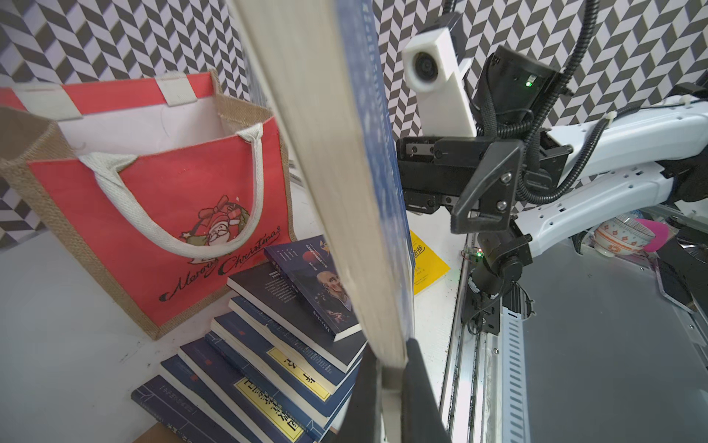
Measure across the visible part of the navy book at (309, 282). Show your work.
Physical size ~ 16.9 cm
Endpoints: (292, 242), (335, 341)
Size in the image = sqrt((335 - 292)**2 + (341 - 242)**2) = 108 px
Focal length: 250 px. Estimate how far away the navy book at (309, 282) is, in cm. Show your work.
Depth = focal length * physical size / size in the image = 250 * 16.9 / 108 = 39.1 cm
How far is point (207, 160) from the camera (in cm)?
27.2
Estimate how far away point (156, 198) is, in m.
0.25
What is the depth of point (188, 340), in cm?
35.9
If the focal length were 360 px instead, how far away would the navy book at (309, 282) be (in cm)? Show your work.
Depth = focal length * physical size / size in the image = 360 * 16.9 / 108 = 56.3 cm
